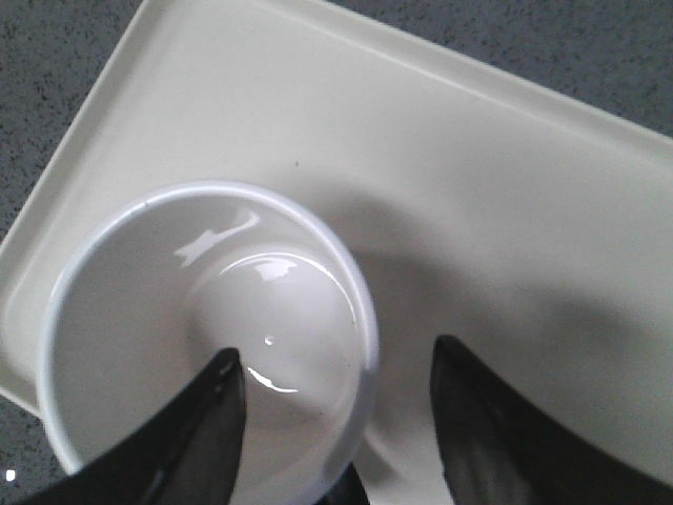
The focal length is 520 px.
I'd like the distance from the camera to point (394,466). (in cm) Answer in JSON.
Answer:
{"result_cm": 21.3}
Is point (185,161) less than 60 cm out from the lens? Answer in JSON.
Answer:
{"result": true}
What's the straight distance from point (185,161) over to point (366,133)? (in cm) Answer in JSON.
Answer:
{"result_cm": 8.5}
